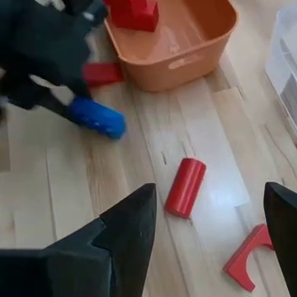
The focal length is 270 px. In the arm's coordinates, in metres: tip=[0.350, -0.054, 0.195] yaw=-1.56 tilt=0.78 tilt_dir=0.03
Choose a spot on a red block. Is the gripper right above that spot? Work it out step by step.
Red block: pixel (134, 16)
Where the gripper would land: (195, 240)
Gap right in the picture ≈ -0.079 m
Gap up in the picture ≈ 0.286 m
Picture right, in the arm's axes = (cos(yaw), sin(yaw)) = (cos(-1.56), sin(-1.56)) = (0.011, -1.000)
Picture up, in the arm's axes = (-sin(yaw), cos(yaw)) = (1.000, 0.011)
Move = gap right × picture right + gap up × picture up = -0.079 × (0.011, -1.000) + 0.286 × (1.000, 0.011) = (0.285, 0.082) m
Goal = tip + move = (0.350, -0.054) + (0.285, 0.082) = (0.635, 0.028) m
Length of the move = √(0.285² + 0.082²) = 0.297 m
Lined up (within 0.02 m)? 0.297 ≥ 0.02, so no
